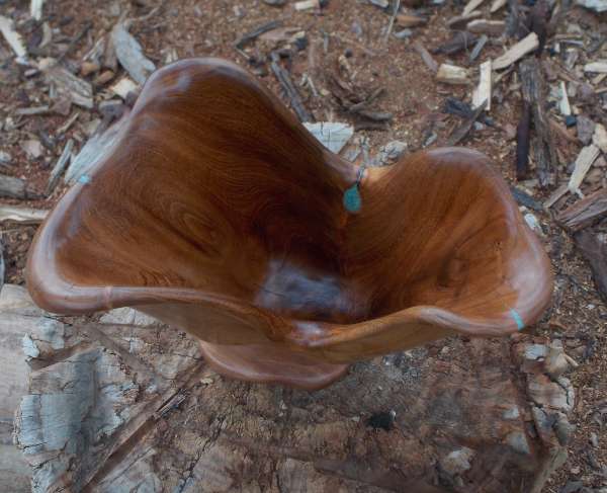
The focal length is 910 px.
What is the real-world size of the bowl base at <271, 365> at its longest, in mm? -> About 87 millimetres.
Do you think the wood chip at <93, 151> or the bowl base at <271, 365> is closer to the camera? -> Pretty sure it's the bowl base.
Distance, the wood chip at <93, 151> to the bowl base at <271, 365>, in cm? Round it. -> About 34 centimetres, straight-line.
